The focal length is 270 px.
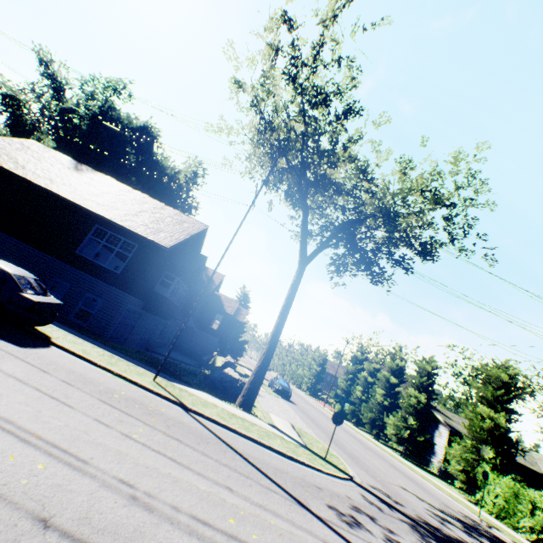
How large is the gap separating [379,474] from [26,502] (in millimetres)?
15312

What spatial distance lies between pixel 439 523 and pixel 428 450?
2400 cm

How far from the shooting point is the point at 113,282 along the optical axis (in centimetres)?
1598

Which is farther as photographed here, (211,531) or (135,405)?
(135,405)

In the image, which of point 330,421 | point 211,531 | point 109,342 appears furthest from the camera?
point 330,421

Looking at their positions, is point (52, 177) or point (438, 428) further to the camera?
point (438, 428)

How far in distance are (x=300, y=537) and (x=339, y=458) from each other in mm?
8670

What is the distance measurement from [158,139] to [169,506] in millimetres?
48394

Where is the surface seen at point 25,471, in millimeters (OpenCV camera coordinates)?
(-3103, 2515, 3418)

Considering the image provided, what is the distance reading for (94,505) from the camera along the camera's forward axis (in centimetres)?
342

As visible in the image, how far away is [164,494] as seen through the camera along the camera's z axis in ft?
14.0

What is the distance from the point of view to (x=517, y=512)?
51.1 ft

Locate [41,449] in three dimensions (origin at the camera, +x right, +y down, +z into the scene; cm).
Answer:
(-334, 258, 394)

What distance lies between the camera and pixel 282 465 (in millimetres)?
8203

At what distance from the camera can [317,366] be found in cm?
6228

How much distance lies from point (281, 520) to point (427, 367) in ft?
98.4

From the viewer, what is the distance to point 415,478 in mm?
18078

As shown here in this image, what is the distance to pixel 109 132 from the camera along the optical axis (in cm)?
3688

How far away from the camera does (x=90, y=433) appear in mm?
4918

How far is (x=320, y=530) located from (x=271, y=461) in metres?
2.83

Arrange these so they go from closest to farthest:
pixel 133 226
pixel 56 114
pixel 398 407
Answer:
pixel 133 226
pixel 398 407
pixel 56 114

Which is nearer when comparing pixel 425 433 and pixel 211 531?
pixel 211 531

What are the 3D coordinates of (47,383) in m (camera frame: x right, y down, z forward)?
(-5.01, 2.50, 6.09)
